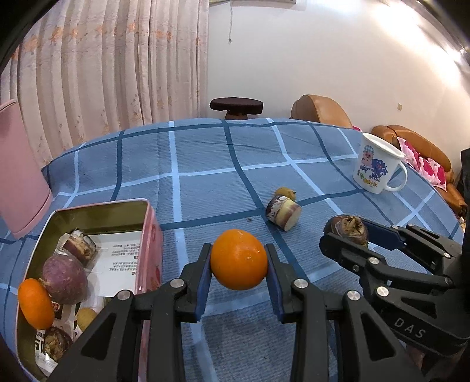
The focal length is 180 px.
What is the true 3D distance from the checked tablecloth at (206, 176) to the pink tin at (153, 235)?
150 millimetres
open gripper how much for the orange at (238, 259)?
33 millimetres
What distance separates the pink tin at (153, 235) from the camera?
149 millimetres
